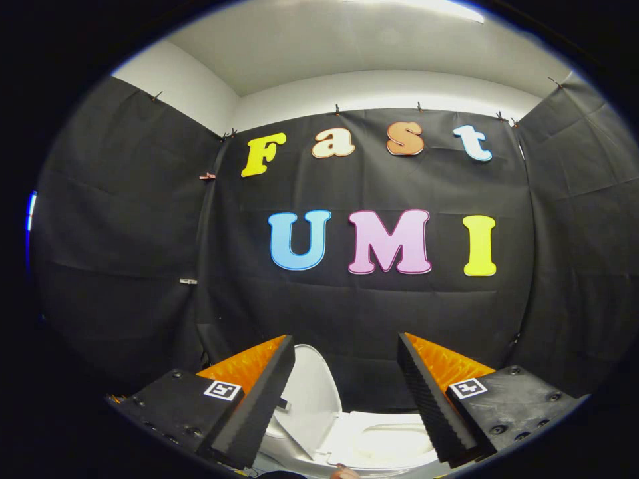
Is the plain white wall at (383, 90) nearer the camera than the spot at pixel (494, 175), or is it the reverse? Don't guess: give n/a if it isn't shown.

spot at pixel (494, 175)

